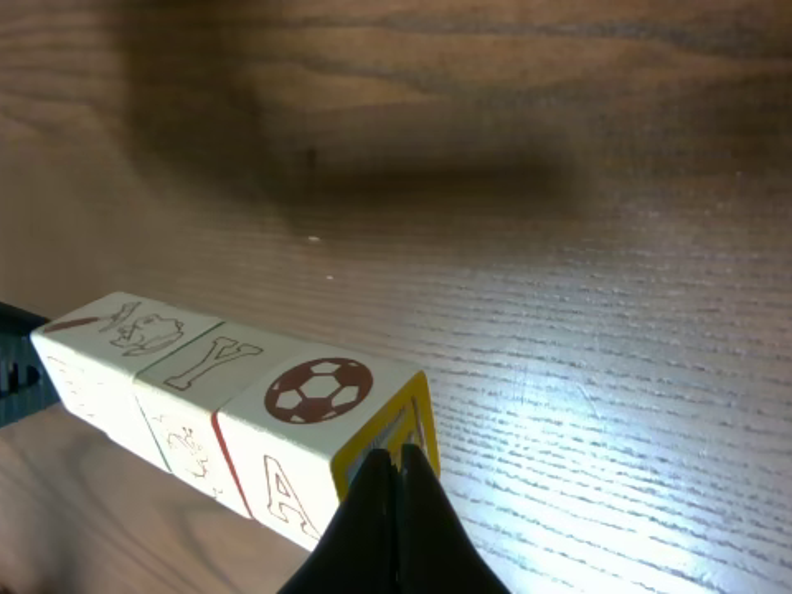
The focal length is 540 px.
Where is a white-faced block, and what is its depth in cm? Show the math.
Position in the image: (126, 330)
Edges: (91, 422), (137, 297)
Size in pixels = √((137 - 91)² + (422 - 297)²) = 133 px
True size ≈ 3.8 cm
Depth = focal length × true size / size in pixels = 540 × 3.8 / 133 = 15.4 cm
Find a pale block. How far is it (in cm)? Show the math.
Position in the image: (339, 403)
Edges: (241, 487), (422, 376)
Size in pixels = √((422 - 241)² + (487 - 376)²) = 212 px
True size ≈ 4.4 cm
Depth = focal length × true size / size in pixels = 540 × 4.4 / 212 = 11.2 cm
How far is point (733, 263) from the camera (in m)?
0.147
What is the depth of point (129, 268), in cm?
29.4
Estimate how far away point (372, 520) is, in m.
0.069
